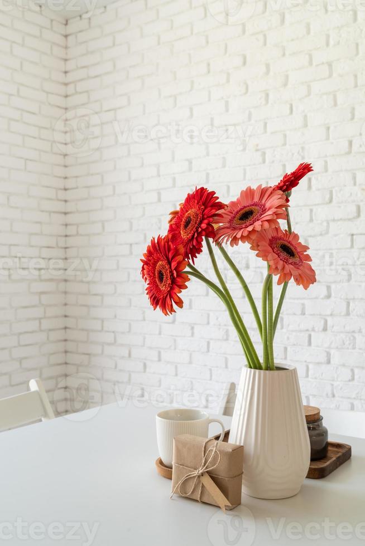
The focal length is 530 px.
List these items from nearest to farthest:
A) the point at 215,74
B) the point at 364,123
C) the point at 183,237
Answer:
the point at 183,237, the point at 364,123, the point at 215,74

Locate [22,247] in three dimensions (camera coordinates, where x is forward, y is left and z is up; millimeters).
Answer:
(3014, 905, 143)

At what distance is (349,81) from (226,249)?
91 cm

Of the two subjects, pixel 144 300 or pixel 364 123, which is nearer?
pixel 364 123

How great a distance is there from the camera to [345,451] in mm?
1231

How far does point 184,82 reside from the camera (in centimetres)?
277

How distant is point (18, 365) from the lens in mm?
2965

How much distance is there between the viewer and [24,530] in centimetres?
91

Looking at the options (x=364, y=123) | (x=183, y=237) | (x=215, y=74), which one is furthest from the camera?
(x=215, y=74)

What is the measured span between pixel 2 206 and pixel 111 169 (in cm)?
64

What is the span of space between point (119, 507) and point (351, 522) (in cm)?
41

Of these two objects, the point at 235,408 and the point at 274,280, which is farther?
the point at 274,280

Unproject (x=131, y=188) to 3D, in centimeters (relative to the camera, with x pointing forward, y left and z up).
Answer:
(297, 28, 47)

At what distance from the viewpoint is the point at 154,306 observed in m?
1.01

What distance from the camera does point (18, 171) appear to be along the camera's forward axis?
300cm

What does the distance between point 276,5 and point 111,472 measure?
2196mm

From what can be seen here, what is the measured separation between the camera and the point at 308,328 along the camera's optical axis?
93.4 inches

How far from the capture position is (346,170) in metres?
2.28

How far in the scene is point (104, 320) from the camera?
3086 mm

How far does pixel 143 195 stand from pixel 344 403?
1.48 m

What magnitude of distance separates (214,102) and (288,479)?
2076mm

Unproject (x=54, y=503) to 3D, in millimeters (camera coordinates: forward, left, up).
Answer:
(1005, 241, -434)

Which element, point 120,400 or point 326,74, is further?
point 120,400
